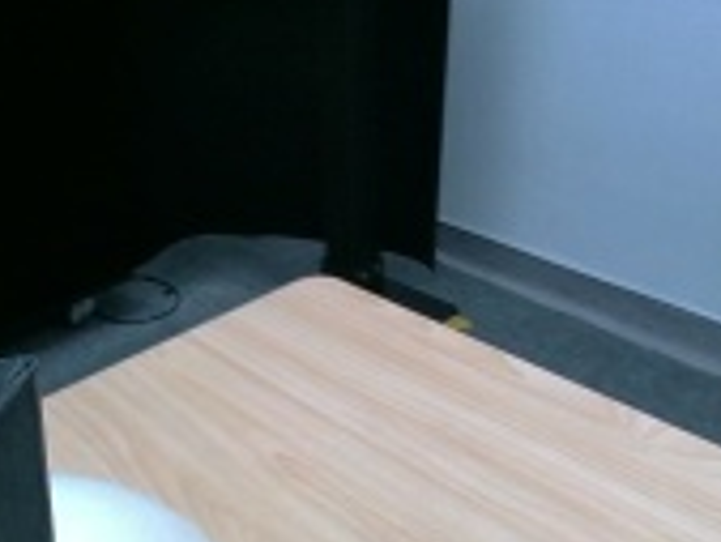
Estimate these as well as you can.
I'd like the distance from the camera to the spot at <172, 91>. Report lengths in feet. Leave out the unit.
5.2

Pick the farther one: the spot at <479, 19> or the spot at <117, 61>.
spot at <479, 19>

i need the depth for the spot at <95, 194>
Report lengths in feet. Leave out the unit.
5.0

